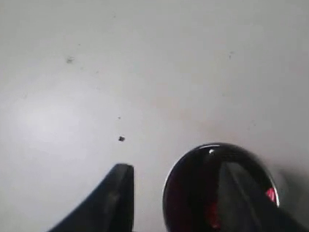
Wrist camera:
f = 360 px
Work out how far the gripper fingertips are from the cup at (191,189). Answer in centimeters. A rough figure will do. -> 11 centimeters
